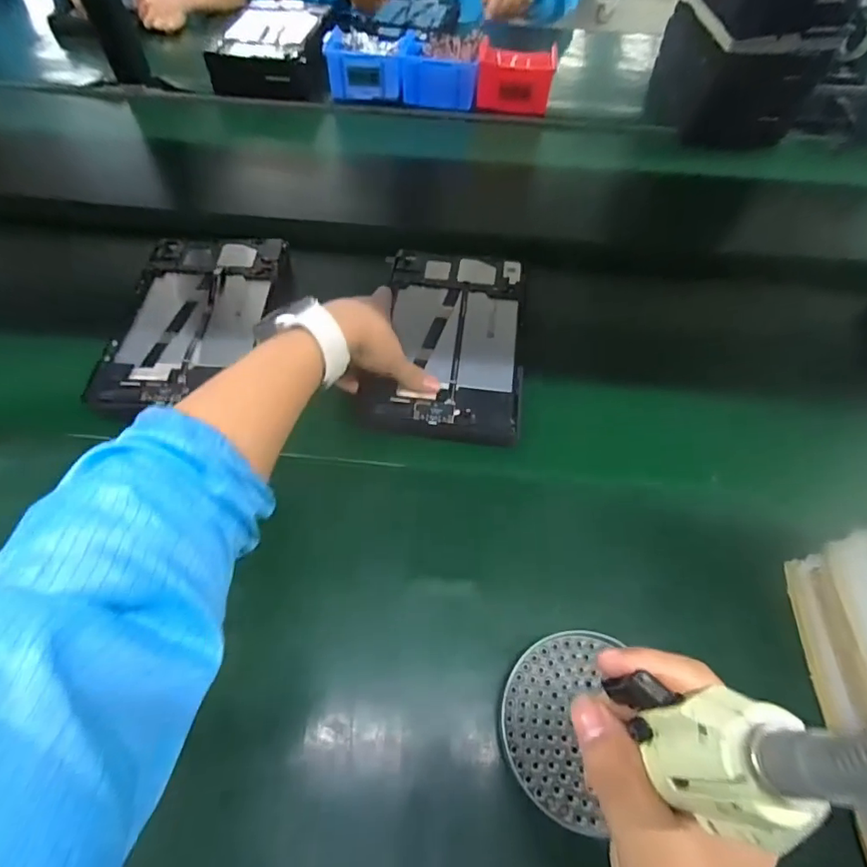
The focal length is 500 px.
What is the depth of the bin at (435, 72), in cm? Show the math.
Edge pixels: (401, 72), (477, 72)
Physical span ≈ 12.3 cm
Apparent span = 477 - 401 = 76 px
Depth = focal length · physical span / apparent span = 500 · 12.3 / 76 = 80.9 cm
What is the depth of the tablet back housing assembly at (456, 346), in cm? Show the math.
Edge pixels: (438, 255), (438, 439)
Physical span ≈ 19.0 cm
Apparent span = 439 - 255 = 184 px
Depth = focal length · physical span / apparent span = 500 · 19.0 / 184 = 51.6 cm
